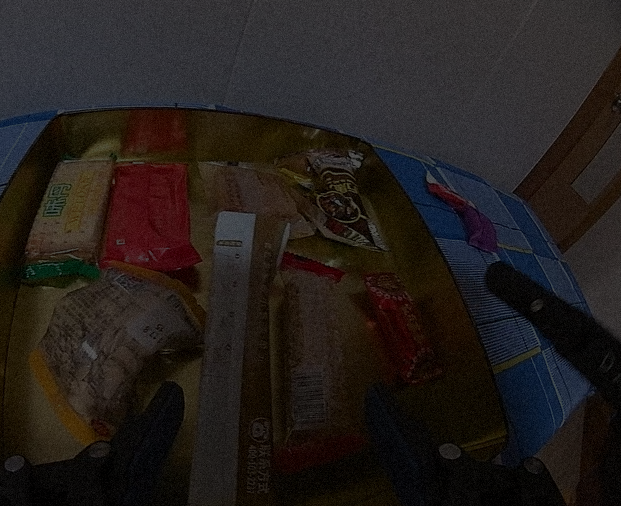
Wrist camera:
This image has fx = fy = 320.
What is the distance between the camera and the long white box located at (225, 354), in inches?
5.5 inches
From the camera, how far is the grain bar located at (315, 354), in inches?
5.8 inches
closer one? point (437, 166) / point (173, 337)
Point (173, 337)
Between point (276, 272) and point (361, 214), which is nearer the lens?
Point (276, 272)
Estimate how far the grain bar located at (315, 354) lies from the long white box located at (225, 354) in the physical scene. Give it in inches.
1.7 inches
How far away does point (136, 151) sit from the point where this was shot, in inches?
8.9 inches
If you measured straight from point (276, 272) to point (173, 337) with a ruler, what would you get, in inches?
2.7 inches
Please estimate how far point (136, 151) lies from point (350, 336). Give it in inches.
8.8 inches
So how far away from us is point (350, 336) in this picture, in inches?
8.0 inches
